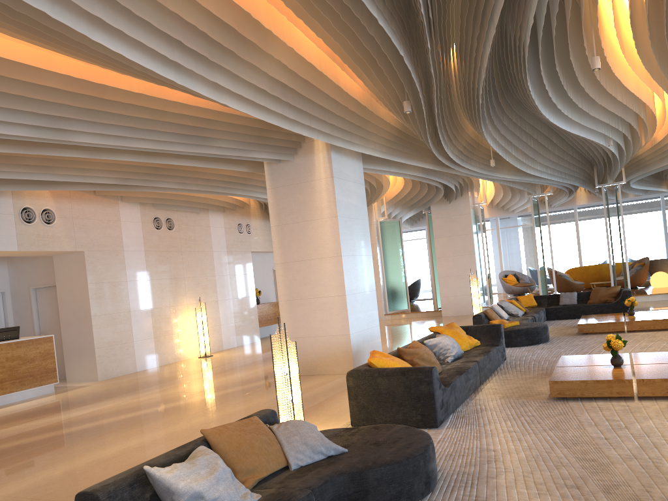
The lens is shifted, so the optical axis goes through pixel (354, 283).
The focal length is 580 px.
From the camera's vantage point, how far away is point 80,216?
11449mm

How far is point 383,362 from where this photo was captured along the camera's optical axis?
589 centimetres

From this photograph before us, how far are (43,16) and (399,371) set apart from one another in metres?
4.09

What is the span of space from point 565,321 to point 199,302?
864 cm

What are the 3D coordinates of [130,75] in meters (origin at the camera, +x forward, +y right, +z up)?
(6.01, -2.32, 2.17)

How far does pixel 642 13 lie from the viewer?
802 cm

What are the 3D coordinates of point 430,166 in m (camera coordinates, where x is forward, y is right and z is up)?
(11.44, 1.52, 2.32)

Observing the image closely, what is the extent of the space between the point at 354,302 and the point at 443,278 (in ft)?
30.7

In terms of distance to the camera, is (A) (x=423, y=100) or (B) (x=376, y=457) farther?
(A) (x=423, y=100)

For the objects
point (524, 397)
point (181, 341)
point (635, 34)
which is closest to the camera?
point (524, 397)

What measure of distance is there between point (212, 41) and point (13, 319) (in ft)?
32.8

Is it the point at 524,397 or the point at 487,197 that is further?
the point at 487,197

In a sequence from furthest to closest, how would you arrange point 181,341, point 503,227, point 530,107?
point 503,227 > point 181,341 > point 530,107

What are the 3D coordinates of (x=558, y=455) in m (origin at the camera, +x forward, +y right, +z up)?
(4.33, 1.53, -1.29)

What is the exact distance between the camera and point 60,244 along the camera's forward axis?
432 inches

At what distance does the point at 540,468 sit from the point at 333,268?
5576mm

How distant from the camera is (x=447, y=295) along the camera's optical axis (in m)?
18.3

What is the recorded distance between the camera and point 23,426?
7.66m

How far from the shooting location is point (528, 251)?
24600 mm

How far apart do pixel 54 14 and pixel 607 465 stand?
4954mm

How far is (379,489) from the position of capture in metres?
3.55

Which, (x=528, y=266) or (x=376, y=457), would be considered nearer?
(x=376, y=457)

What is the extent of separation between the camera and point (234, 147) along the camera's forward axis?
8.47 m
